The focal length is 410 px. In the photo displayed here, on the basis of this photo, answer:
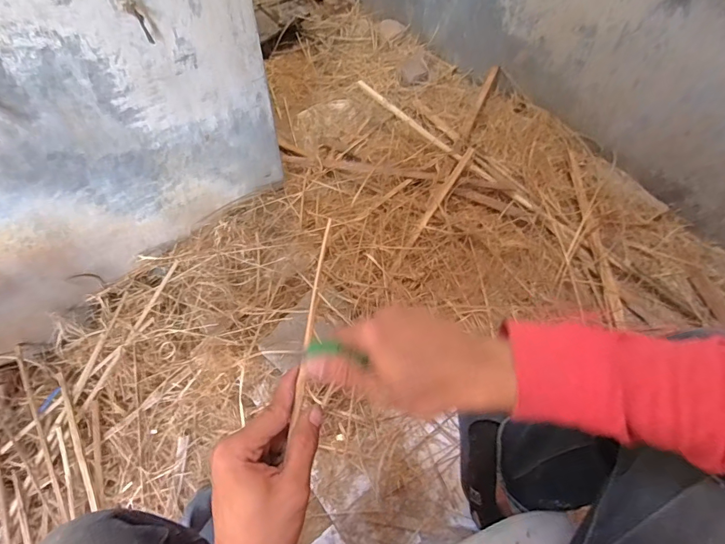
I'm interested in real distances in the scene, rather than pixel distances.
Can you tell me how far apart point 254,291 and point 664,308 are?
3.027 feet

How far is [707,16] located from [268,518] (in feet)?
3.731

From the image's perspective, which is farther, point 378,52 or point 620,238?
point 378,52

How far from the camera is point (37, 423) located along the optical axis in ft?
2.472

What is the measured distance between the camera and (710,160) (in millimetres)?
966

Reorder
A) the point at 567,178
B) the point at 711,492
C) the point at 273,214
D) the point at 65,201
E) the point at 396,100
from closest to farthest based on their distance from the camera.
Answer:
the point at 711,492 → the point at 65,201 → the point at 273,214 → the point at 567,178 → the point at 396,100

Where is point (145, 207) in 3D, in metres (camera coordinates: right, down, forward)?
(-0.442, -0.130, 0.794)

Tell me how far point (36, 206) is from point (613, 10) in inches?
47.71

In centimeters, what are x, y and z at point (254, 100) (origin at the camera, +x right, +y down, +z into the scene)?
(-21.8, -33.9, 79.6)

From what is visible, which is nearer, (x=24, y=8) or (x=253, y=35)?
(x=24, y=8)

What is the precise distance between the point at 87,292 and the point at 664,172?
1.354 m

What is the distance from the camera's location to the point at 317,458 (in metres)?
0.779

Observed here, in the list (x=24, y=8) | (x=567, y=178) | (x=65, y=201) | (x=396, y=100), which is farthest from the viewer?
(x=396, y=100)

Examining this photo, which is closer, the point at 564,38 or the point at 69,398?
the point at 69,398

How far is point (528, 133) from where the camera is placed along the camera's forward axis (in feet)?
3.772

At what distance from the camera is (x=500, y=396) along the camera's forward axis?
0.302m

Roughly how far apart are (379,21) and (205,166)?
0.964 m

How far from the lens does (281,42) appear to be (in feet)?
4.357

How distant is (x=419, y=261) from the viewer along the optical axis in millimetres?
952

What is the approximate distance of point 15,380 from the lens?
31.99 inches

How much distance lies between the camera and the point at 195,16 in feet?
1.983

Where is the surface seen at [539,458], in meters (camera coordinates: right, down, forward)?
(0.239, 0.255, 0.584)

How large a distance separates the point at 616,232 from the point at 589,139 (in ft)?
0.900
